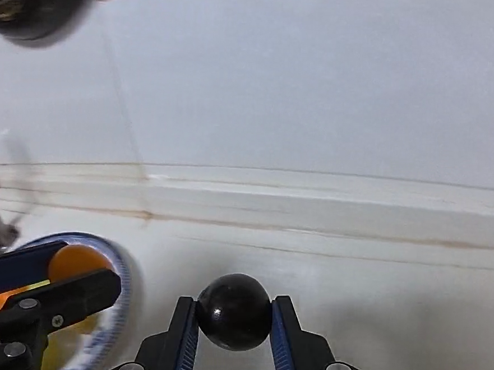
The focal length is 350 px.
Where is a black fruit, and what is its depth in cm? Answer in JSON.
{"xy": [235, 311], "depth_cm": 10.9}
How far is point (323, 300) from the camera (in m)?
0.279
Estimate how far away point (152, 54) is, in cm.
28.8
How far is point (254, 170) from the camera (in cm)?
33.8
